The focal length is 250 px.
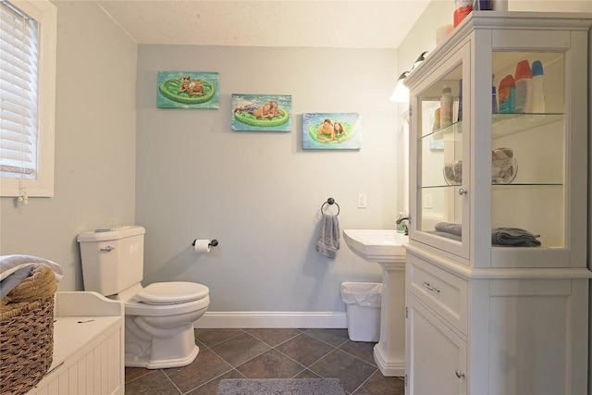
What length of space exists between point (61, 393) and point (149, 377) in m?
0.66

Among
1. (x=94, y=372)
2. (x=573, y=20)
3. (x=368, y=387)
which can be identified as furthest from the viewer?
(x=368, y=387)

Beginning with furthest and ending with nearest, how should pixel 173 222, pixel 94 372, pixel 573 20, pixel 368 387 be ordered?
pixel 173 222 > pixel 368 387 > pixel 94 372 > pixel 573 20

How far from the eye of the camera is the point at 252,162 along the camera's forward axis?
2115 mm

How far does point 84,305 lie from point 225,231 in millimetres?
1003

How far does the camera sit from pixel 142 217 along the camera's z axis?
2098mm

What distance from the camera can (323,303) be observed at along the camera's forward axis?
6.98 feet

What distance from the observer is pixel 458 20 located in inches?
36.6

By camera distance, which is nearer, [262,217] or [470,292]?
[470,292]

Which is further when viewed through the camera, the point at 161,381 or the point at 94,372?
the point at 161,381

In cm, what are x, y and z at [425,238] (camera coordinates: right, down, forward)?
(55, 17, 105)

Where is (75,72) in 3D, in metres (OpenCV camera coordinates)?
(-1.35, -0.76, 1.51)

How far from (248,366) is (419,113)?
1.80 metres

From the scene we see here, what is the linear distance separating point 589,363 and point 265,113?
7.00ft

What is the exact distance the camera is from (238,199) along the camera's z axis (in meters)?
2.12

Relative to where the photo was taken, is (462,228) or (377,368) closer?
(462,228)

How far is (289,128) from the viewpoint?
82.3 inches

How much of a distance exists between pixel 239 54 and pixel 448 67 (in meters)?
1.74

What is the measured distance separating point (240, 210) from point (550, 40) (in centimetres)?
195

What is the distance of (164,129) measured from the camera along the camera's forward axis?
2096mm

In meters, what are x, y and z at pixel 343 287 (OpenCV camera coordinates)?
(0.39, 0.73, 2.03)

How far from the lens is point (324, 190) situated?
83.8 inches

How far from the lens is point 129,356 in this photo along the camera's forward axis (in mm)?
1637
